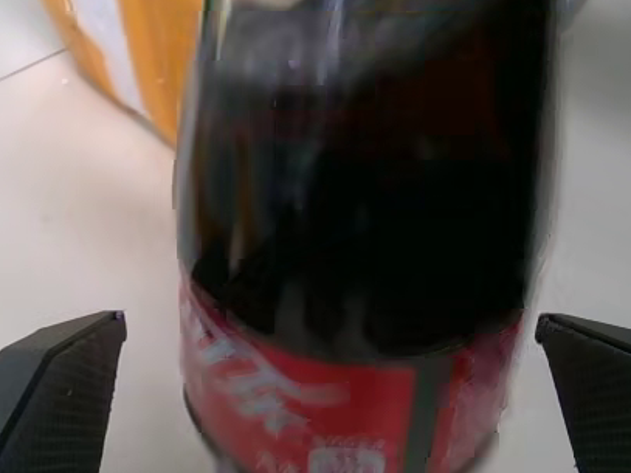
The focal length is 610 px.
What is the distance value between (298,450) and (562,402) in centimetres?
4.4

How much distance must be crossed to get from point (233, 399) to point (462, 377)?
0.032 meters

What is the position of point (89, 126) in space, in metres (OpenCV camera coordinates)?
(-0.102, -0.050, 0.273)

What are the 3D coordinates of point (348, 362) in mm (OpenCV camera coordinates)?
(4, 15, 74)

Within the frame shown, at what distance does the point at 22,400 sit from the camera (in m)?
0.065

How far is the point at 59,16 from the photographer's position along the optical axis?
25.5 centimetres

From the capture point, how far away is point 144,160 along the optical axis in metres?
0.258

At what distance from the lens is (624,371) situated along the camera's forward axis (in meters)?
0.082

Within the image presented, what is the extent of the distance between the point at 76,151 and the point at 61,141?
10 millimetres

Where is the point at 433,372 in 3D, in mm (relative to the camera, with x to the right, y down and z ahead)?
(15, 18, 79)

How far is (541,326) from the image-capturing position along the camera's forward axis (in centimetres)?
10.5

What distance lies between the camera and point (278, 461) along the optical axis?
0.087 meters

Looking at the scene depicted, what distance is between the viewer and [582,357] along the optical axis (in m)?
0.093

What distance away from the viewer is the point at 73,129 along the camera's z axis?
0.888ft

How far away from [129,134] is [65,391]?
211 mm

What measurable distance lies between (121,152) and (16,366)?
0.666 feet

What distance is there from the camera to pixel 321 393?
0.252ft
